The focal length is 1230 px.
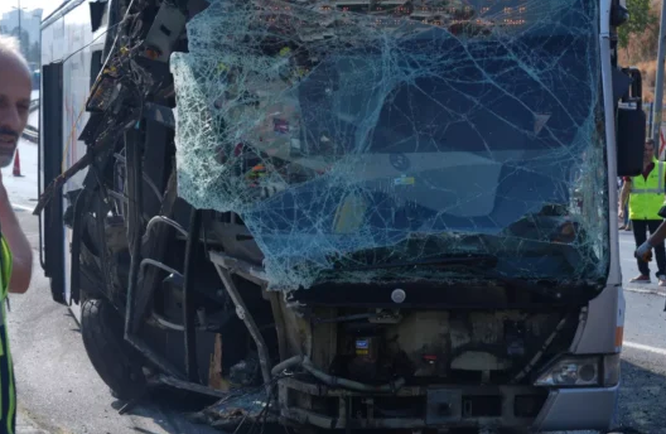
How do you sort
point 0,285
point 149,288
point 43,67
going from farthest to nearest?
point 43,67
point 149,288
point 0,285

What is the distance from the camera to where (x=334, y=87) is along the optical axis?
632 centimetres

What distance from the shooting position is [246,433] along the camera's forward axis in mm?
6878

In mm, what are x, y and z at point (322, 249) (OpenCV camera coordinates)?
(-52, 156, 5995)

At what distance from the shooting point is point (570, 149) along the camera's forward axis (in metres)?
6.30

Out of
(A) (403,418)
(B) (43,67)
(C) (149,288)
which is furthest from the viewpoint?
(B) (43,67)

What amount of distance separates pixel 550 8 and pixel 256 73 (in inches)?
62.0

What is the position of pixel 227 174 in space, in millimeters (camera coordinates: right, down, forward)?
(-533, -214, 6249)

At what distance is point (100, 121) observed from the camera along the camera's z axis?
26.6 feet

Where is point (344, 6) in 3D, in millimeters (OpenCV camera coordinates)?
(62, -1089, 6408)

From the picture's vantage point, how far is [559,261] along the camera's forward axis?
20.1 ft

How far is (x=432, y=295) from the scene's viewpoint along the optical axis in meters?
5.89

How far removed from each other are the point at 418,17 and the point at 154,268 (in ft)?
7.35

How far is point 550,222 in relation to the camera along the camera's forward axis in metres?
6.19

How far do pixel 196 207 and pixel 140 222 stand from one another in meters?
1.32

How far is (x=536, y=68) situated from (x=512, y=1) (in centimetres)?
38

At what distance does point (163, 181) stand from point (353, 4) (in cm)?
163

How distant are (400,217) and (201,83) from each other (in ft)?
4.15

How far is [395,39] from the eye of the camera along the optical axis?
6.38 m

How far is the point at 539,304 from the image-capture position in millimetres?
5964

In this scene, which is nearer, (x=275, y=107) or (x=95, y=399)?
(x=275, y=107)

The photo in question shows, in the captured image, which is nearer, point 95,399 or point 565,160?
point 565,160
